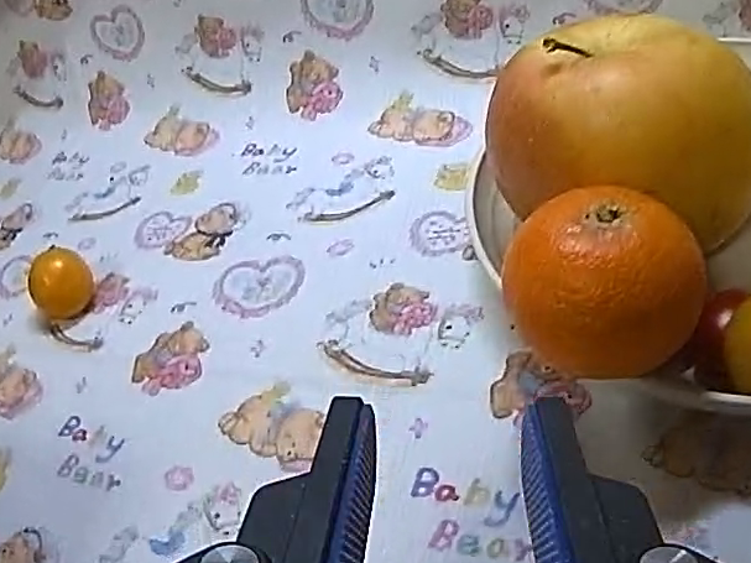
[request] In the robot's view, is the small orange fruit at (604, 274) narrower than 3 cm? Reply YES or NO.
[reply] NO
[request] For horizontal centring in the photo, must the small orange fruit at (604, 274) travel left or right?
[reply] left
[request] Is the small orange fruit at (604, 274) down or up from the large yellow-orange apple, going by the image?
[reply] down
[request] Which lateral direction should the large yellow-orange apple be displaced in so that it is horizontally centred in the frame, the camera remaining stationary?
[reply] left
